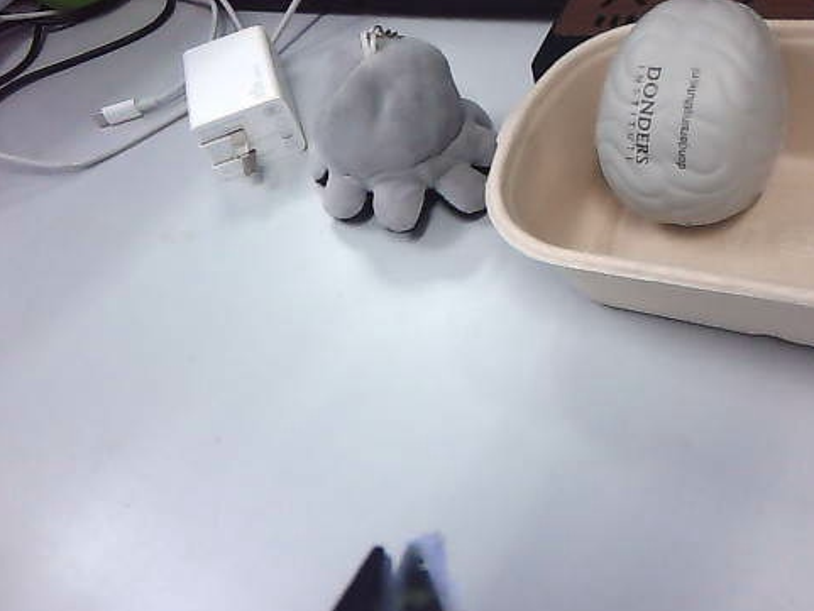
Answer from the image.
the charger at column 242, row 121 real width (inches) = 2
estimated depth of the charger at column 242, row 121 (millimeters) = 341
